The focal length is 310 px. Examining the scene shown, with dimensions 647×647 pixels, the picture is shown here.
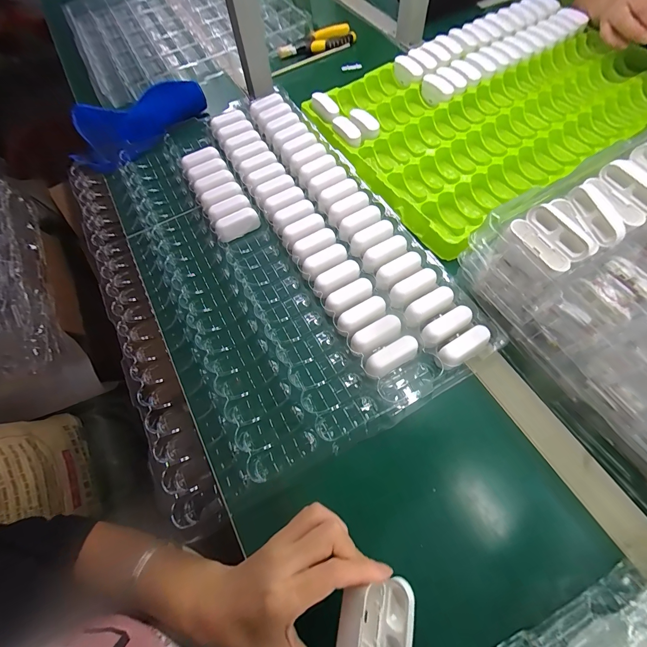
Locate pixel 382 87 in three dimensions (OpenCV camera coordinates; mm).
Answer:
(112, -450, 594)

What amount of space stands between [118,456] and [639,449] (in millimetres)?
1065

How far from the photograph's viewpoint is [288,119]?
520 mm

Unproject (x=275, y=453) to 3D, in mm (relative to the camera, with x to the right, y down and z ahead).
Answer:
(-50, 138, 330)

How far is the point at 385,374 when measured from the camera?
13.69 inches

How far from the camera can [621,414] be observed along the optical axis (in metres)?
0.306

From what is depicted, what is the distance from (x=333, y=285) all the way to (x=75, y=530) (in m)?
0.381

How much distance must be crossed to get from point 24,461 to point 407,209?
90.2 cm

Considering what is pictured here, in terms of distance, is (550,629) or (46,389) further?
(46,389)

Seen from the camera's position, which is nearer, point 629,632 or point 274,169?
point 629,632

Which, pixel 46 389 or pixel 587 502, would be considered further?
pixel 46 389

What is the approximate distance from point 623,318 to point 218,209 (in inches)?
19.40

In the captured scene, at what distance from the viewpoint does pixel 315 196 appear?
0.456 meters

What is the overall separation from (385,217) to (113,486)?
0.932 m

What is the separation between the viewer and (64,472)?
2.375 feet

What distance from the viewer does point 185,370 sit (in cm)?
36.6

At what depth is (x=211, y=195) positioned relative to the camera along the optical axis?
0.460 metres

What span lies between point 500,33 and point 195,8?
67.3 centimetres

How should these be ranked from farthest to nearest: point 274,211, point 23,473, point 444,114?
1. point 23,473
2. point 444,114
3. point 274,211

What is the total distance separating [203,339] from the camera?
385 millimetres

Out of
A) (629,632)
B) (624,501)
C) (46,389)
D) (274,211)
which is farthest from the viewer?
(46,389)

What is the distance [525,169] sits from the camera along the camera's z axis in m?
0.478

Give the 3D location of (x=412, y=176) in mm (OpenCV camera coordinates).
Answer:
(139, -230, 486)
